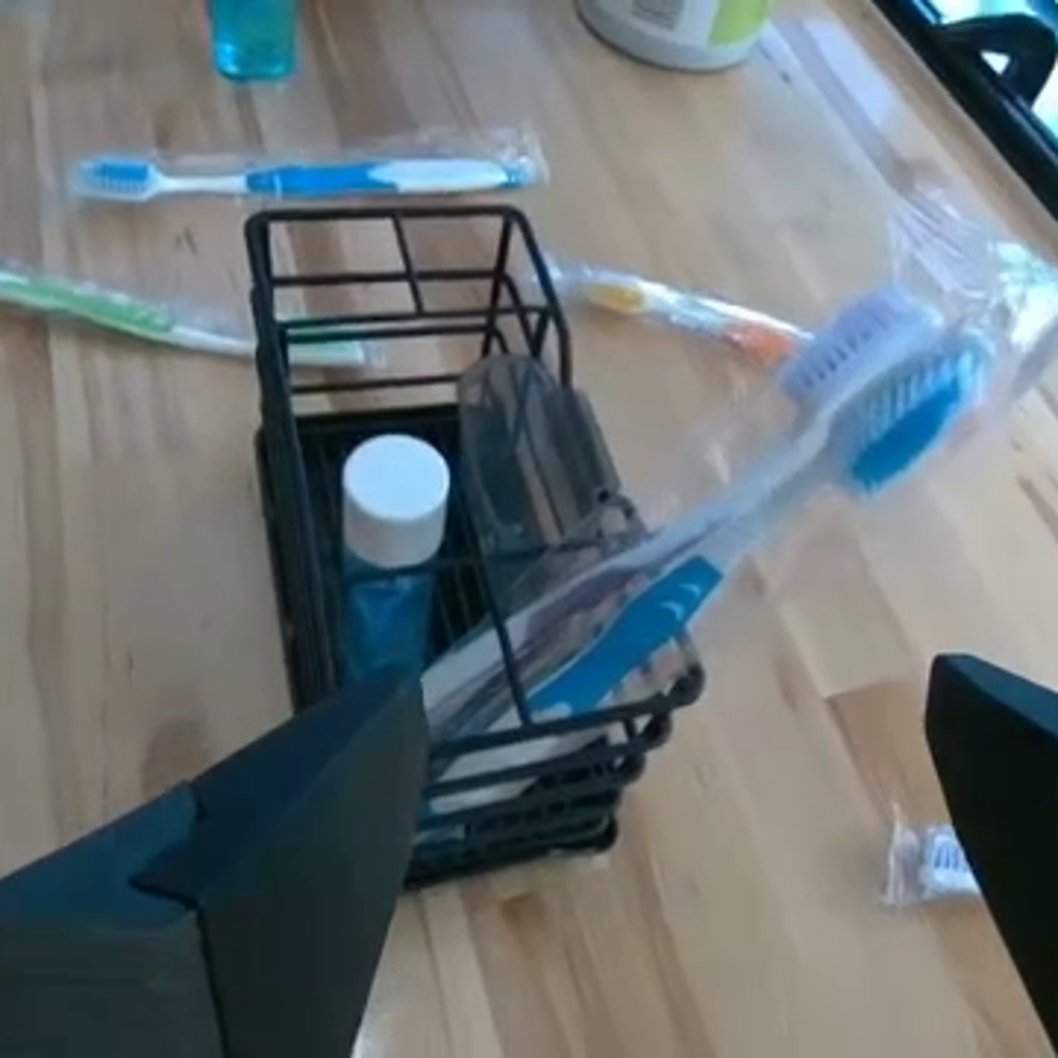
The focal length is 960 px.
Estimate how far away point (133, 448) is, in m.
0.31
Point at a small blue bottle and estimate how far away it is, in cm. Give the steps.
Pixel: (398, 480)
Opposite edges: (346, 559), (431, 560)
Size in pixels = √((431 - 346)² + (560 - 559)²) = 85 px
Physical size ≈ 1.8 cm
Depth = focal length × physical size / size in pixels = 960 × 1.8 / 85 = 20.3 cm
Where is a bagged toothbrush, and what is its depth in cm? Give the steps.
Pixel: (439, 160)
Opposite edges: (71, 175), (541, 158)
Size in pixels = √((541 - 71)² + (175 - 158)²) = 470 px
Physical size ≈ 19.6 cm
Depth = focal length × physical size / size in pixels = 960 × 19.6 / 470 = 40.0 cm
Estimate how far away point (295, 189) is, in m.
0.39
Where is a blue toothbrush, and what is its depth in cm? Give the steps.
Pixel: (119, 177)
Opposite edges: (77, 179), (530, 179)
Size in pixels = 530 - 77 = 453 px
Physical size ≈ 18.3 cm
Depth = focal length × physical size / size in pixels = 960 × 18.3 / 453 = 38.8 cm
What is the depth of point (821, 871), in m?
0.28
